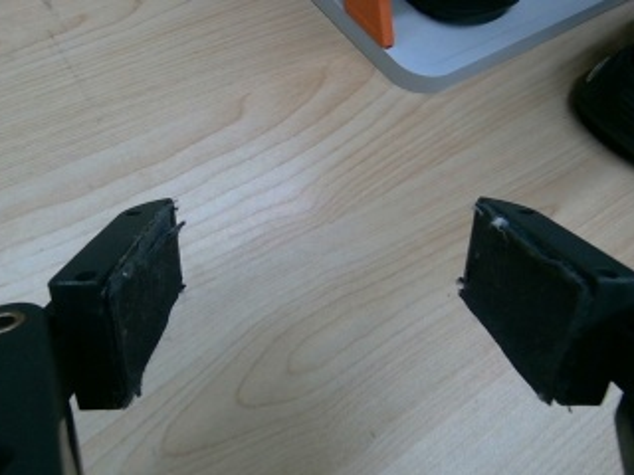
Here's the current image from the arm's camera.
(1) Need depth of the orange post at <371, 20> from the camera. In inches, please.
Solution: 9.2
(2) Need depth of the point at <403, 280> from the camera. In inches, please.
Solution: 7.4
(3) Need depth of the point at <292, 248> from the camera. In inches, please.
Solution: 7.4
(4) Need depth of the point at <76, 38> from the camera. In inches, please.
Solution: 8.9
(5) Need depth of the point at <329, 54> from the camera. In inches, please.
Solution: 9.7
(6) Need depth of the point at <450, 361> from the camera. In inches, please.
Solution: 6.9
